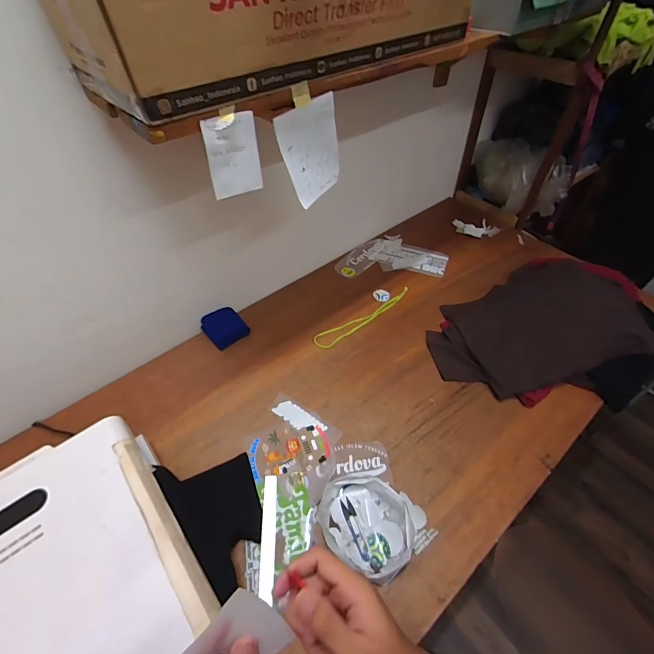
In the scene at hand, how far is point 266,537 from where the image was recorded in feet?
2.32

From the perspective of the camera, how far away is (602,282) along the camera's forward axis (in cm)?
95.7

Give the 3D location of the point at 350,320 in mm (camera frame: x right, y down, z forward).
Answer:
(75, -17, 1074)

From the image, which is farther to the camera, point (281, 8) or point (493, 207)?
point (493, 207)

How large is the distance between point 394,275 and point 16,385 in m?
1.10

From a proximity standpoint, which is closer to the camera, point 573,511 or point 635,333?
point 635,333

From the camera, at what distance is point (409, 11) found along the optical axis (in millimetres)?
555

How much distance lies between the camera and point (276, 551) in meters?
0.69

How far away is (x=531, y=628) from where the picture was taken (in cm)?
139.5

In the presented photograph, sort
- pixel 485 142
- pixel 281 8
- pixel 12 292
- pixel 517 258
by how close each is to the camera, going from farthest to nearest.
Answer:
pixel 485 142 > pixel 517 258 > pixel 12 292 > pixel 281 8

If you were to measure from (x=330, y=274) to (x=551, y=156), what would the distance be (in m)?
0.85

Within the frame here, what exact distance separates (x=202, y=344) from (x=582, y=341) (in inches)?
42.85

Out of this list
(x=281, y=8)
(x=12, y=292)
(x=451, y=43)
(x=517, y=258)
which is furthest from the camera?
(x=517, y=258)

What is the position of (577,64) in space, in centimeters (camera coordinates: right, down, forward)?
(73.3, -76.5, 100.8)

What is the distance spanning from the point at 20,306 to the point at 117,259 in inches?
8.95

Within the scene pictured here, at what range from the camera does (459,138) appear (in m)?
1.38

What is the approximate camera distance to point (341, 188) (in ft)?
4.77

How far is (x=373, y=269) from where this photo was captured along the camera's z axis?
1.25 meters

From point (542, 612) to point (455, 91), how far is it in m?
2.05

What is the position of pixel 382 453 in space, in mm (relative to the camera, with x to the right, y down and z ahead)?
(132, 300, 816)

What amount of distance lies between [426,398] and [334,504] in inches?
14.08

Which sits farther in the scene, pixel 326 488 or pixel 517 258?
pixel 517 258

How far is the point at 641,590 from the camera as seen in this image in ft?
4.12
